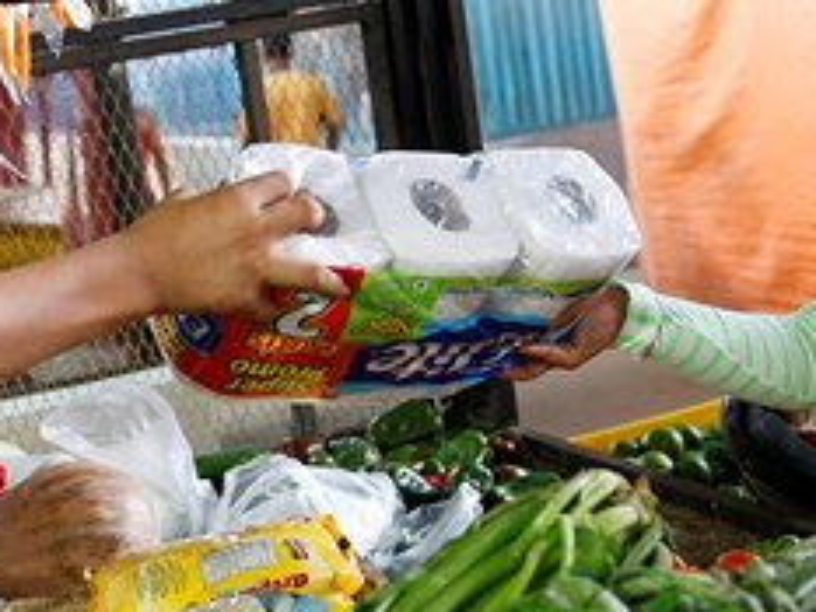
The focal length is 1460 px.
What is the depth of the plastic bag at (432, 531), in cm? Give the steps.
Edges: (370, 569), (478, 491)
True size ≈ 25.9 cm
Size in pixels = √((478 − 370)² + (569 − 491)²) = 133 px
Depth = focal length × true size / size in pixels = 1460 × 25.9 / 133 = 284.3 cm
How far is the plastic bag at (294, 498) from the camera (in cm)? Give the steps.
Edges: (221, 488), (400, 517)
True size ≈ 35.8 cm
Size in pixels = √((400 − 221)² + (517 − 488)²) = 181 px
Depth = focal length × true size / size in pixels = 1460 × 35.8 / 181 = 288.8 cm
